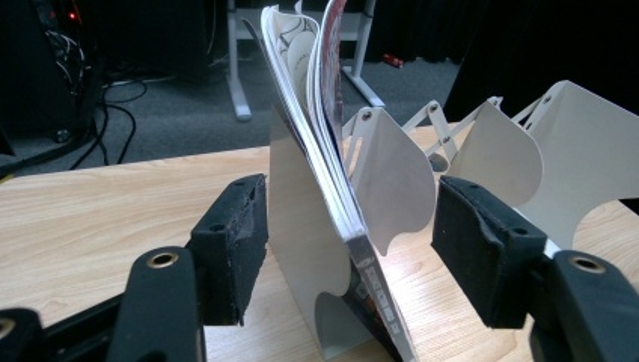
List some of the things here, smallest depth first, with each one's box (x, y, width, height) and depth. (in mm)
1. magazine: [246, 0, 170, 360]; 183 mm
2. white metal bookend rack: [404, 81, 235, 174]; 370 mm
3. white metal stand: [226, 0, 26, 122]; 1583 mm
4. white metal bookend rack: [226, 0, 158, 121]; 1907 mm
5. white metal stand: [342, 0, 44, 107]; 2042 mm
6. red object: [383, 54, 21, 14]; 2323 mm

